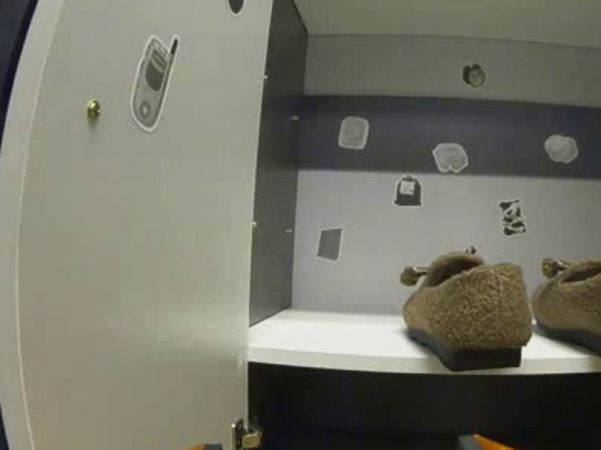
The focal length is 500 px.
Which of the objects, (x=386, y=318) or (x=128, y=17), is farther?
(x=386, y=318)

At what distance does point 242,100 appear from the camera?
13.87 inches

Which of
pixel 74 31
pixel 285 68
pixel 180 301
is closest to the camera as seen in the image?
pixel 74 31

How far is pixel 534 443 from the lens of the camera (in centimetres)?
55.1

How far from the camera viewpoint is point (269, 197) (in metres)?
0.512

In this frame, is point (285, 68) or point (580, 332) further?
point (285, 68)

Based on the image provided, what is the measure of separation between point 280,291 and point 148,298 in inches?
13.95

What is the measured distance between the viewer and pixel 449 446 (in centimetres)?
58.7

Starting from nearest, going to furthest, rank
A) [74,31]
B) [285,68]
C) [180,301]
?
1. [74,31]
2. [180,301]
3. [285,68]

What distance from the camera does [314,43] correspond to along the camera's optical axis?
656mm

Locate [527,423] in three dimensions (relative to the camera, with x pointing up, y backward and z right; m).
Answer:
(-0.327, -0.600, 0.321)

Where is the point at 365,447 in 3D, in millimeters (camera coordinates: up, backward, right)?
(-338, -590, 81)

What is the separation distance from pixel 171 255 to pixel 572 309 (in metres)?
0.324

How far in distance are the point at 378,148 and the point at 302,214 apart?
14.4cm

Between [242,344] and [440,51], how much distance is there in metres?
0.517

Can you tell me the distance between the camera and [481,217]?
62.0cm

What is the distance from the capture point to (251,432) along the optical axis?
15.13 inches

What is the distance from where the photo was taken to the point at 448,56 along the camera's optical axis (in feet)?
2.051

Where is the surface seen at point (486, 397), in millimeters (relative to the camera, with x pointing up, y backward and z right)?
(-273, -608, 253)

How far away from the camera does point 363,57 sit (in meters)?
0.645

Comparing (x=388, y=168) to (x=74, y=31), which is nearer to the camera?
(x=74, y=31)

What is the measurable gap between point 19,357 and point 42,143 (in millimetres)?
88

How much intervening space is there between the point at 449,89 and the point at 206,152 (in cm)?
44.6
